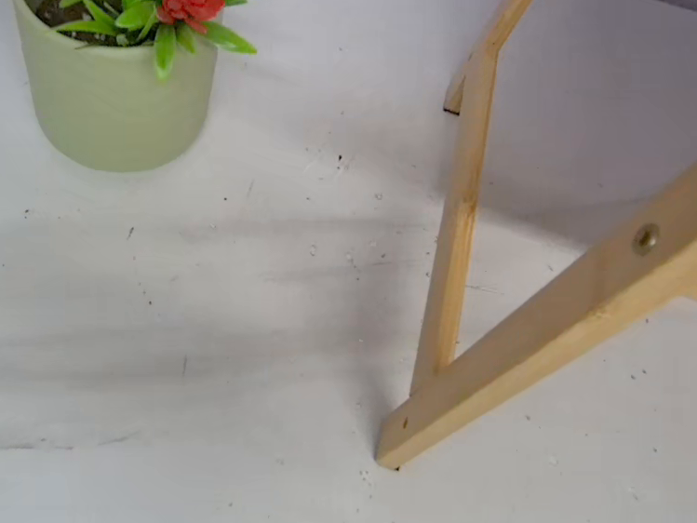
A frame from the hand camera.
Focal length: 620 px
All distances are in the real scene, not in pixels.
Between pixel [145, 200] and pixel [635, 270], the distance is 24 cm.
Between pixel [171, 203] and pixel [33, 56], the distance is 10 cm.
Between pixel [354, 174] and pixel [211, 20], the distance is 14 cm.
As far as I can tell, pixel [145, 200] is 32 cm from the camera.
